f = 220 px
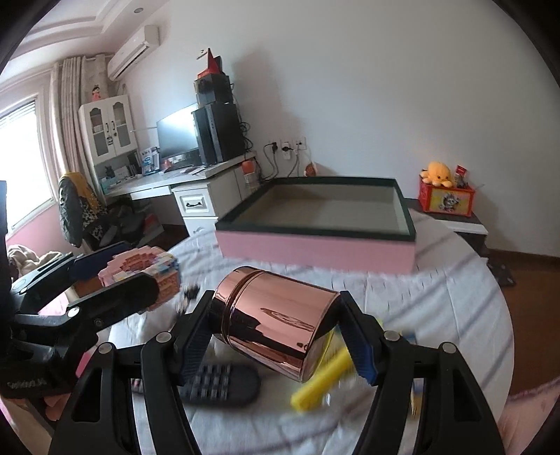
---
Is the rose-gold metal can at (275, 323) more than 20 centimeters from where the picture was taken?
no

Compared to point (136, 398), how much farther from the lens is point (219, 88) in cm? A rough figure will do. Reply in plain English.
Looks like 92 centimeters.

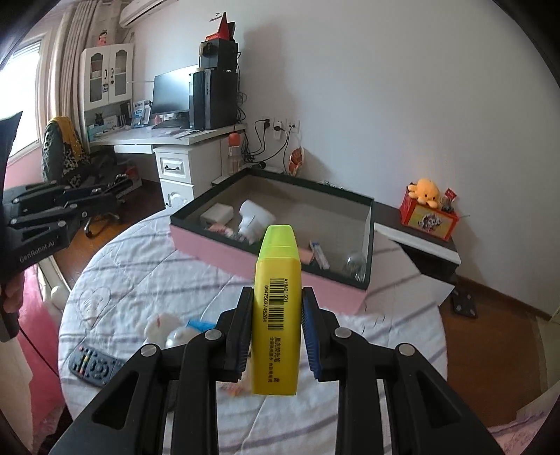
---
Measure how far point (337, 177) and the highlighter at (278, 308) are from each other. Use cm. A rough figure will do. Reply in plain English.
Roughly 129 centimeters.

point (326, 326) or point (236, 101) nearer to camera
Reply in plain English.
point (326, 326)

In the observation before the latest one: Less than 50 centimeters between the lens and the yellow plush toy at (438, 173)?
no

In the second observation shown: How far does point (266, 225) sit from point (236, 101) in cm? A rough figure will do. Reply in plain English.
Looks like 120 centimeters.

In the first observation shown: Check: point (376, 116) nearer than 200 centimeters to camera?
yes

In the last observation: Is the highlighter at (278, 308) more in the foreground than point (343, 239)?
yes

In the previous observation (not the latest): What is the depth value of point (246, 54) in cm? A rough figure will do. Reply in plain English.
I'd estimate 104 centimeters.

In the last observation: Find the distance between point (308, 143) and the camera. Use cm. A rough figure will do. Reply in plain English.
It's about 121 centimeters away.

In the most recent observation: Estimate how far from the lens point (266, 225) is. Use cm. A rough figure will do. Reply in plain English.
Somewhere near 31 centimeters.

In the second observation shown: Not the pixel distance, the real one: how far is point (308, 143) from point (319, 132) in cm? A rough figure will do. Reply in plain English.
The distance is about 10 centimeters.

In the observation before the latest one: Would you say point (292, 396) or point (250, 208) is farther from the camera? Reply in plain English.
Looks like point (250, 208).

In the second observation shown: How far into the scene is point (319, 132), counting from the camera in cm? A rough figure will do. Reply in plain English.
115 centimeters, roughly.

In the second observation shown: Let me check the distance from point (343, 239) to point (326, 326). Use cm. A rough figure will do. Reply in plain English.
Around 30 centimeters, point to point.

